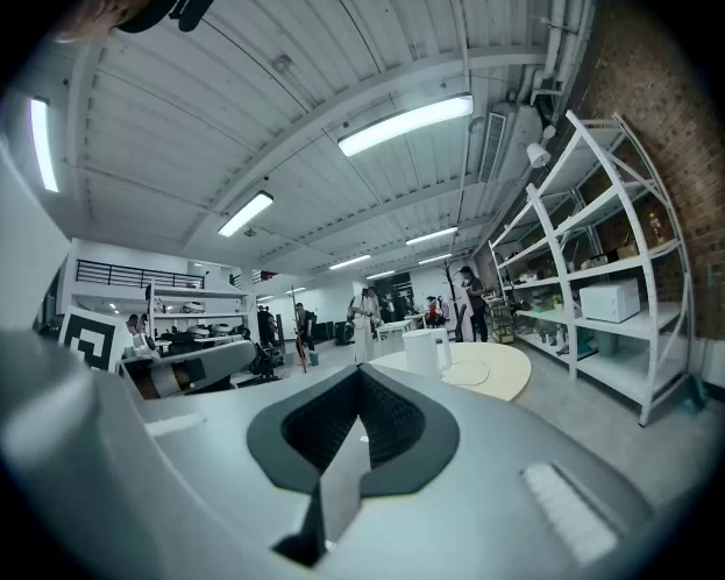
I need to know if the surface at (251, 160) is closer than 1 m to the camera. Write 1 for yes and 0 for no.
=> 0
Say which is more distant from the camera: the table seen at (494, 374) or the surface at (301, 198).
=> The surface at (301, 198)
Give a pixel on the kettle, and its distance along the optical axis in m.
=> (423, 352), 0.7 m
How far back from the lens is the surface at (251, 277)? No need to be exact.
=> 4.0 m
